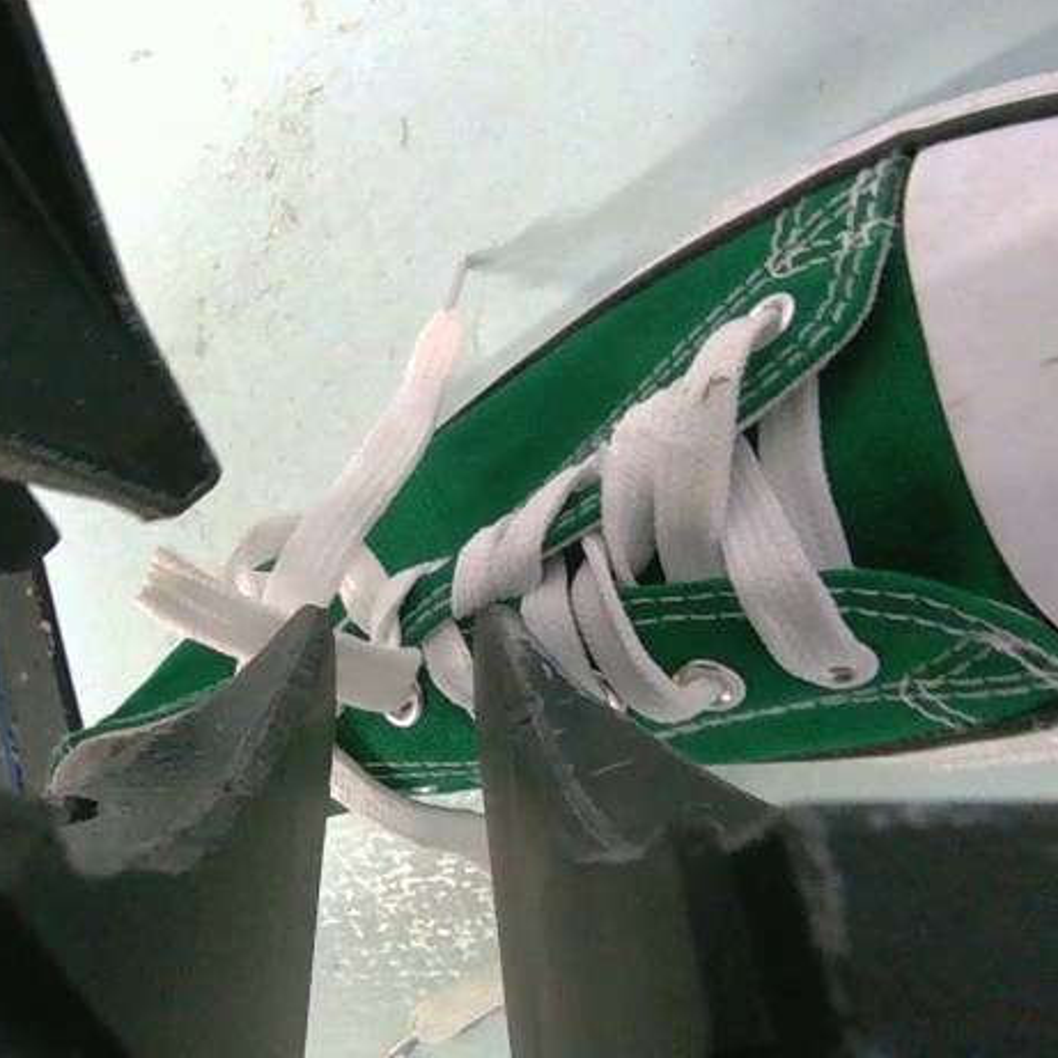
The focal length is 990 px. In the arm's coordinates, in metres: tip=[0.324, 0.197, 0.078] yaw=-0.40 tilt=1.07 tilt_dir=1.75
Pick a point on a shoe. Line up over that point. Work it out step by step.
Shoe: at (914, 489)
Spot straight below the gripper: (447, 618)
Error right in the picture ~ 0.064 m
Error up in the picture ~ 0.021 m
Picture right, in the arm's axes = (cos(yaw), sin(yaw)) = (cos(-0.40), sin(-0.40)) = (0.921, -0.389)
Picture up, in the arm's axes = (-sin(yaw), cos(yaw)) = (0.389, 0.921)
Move = error right * picture right + error up * picture up = 0.064 * (0.921, -0.389) + 0.021 * (0.389, 0.921) = (0.067, -0.006) m
Goal = tip + move = (0.324, 0.197) + (0.067, -0.006) = (0.391, 0.191) m
Length of the move = sqrt(0.067**2 + (-0.006)**2) = 0.067 m
Lined up before moving (within 0.02 m)? 0.067 >= 0.02, so no
